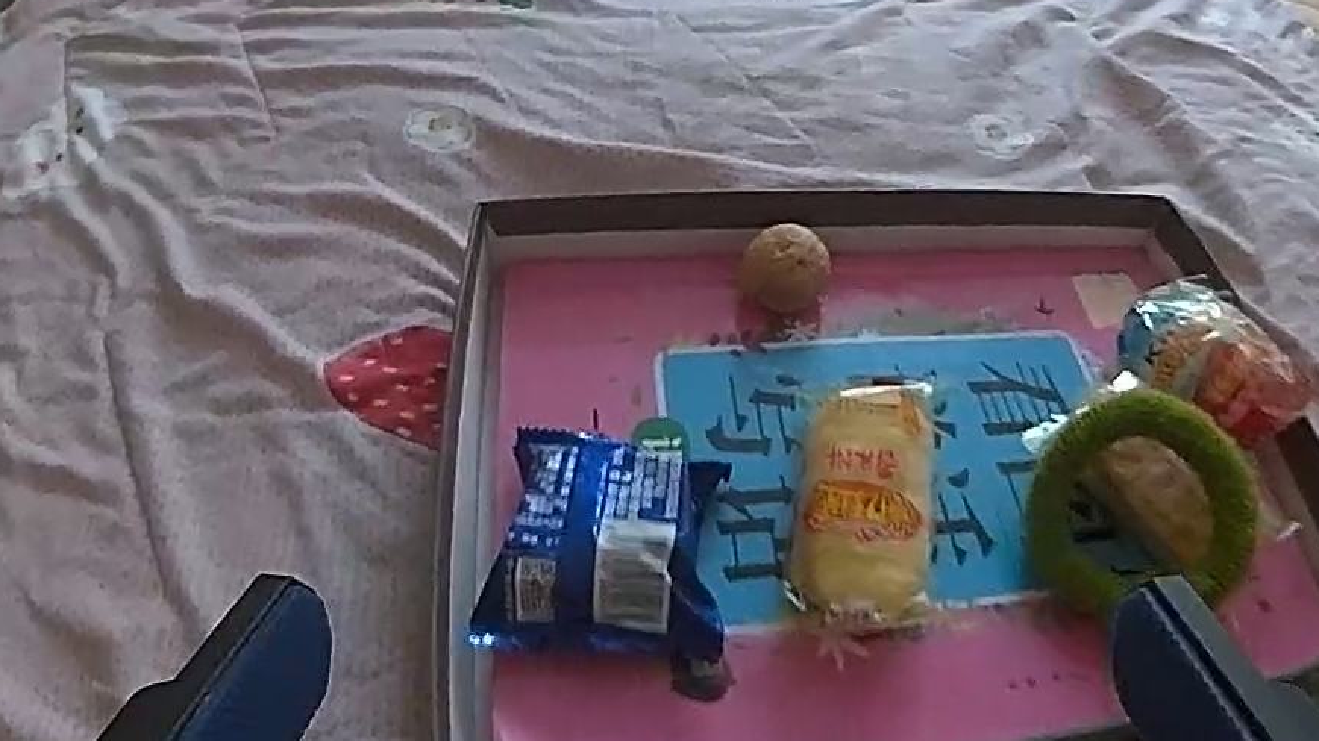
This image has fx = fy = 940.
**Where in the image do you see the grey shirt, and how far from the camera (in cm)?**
I can't answer that: there isn't a grey shirt in the photo.

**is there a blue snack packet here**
Yes

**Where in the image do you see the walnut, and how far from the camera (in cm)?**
(784, 268), 36 centimeters

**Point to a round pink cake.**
The camera can't see the round pink cake from here.

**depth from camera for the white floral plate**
I can't spot any white floral plate.

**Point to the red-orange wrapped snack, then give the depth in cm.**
(1215, 355), 30 centimeters

